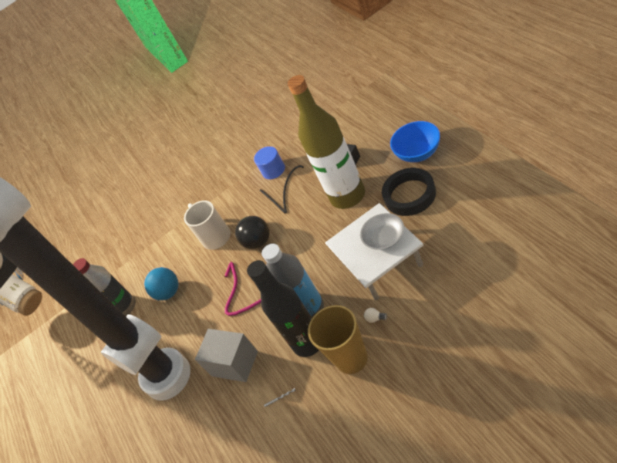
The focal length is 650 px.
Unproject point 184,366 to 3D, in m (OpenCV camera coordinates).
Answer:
(-0.222, 0.241, 1.172)

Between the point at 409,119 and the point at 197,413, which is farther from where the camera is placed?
the point at 409,119

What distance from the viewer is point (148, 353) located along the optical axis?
1097mm

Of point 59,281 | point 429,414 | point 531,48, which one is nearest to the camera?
point 59,281

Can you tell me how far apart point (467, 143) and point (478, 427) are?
580 millimetres

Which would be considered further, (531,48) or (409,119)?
(531,48)

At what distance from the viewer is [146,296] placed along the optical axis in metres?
1.344

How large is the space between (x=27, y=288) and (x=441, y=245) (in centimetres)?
82.6

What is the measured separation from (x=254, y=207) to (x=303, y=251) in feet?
0.603

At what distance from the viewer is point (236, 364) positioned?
1.106 meters

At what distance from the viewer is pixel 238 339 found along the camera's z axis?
1.117 m

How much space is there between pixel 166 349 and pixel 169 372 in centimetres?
5.1

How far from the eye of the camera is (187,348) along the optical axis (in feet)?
4.024

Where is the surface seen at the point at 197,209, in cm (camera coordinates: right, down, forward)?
(-23.1, -4.5, 135.3)

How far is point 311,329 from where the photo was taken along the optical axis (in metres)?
1.033

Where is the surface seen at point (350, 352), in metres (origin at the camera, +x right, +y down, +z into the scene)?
(0.065, 0.187, 1.016)

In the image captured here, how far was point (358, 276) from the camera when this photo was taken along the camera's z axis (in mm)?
1110

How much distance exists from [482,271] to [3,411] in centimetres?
95.7

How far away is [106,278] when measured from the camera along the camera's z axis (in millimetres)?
1262

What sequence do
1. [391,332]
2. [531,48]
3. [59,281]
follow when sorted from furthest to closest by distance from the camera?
[531,48] → [391,332] → [59,281]

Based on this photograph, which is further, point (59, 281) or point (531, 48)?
point (531, 48)

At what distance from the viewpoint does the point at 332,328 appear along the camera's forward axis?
3.514 ft

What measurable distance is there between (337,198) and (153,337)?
44.1cm
